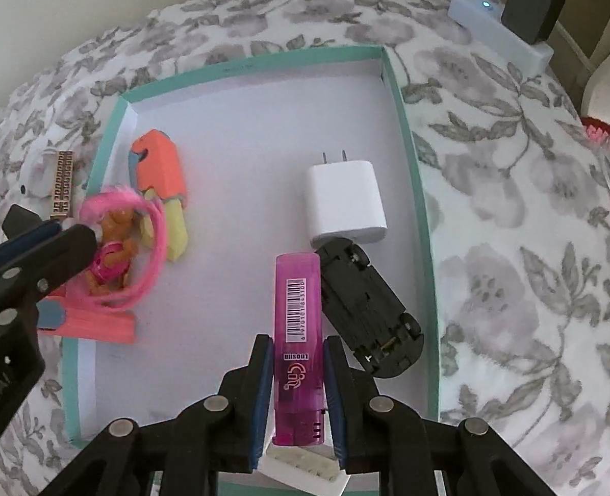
camera depth of the pink lighter at x=296, y=341 ... 4.6 inches.
the small white block at x=306, y=471 observed depth ... 4.9 inches.
range to the black toy car at x=367, y=310 ... 5.9 inches.
sensor-to-spot at pixel x=89, y=258 distance ... 4.4 inches.
lens-to-spot at pixel x=476, y=179 distance ... 7.5 inches.
the spot at pixel x=476, y=179 distance from the black toy car at x=367, y=310 ... 4.9 inches.
the spot at pixel x=501, y=36 distance to camera ... 8.2 inches.
